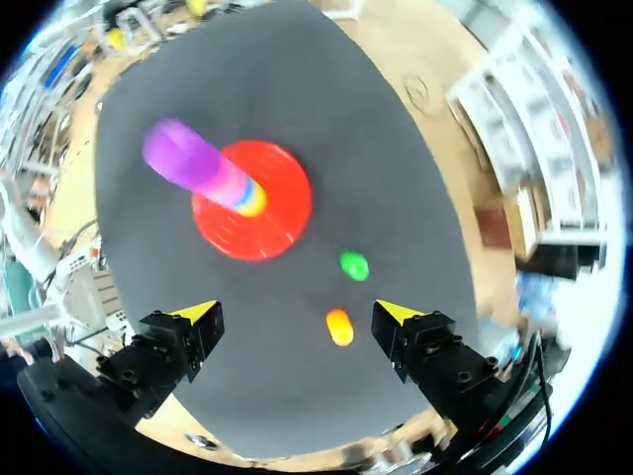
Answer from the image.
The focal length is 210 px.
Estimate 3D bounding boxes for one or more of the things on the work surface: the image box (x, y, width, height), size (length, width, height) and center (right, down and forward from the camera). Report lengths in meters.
1. green object: [340, 251, 29, 30]; [0.033, 0.025, 0.054]; [0.049, 0.037, 0.281] m
2. orange object: [326, 309, 28, 37]; [0.036, 0.029, 0.057]; [0.032, 0.127, 0.280] m

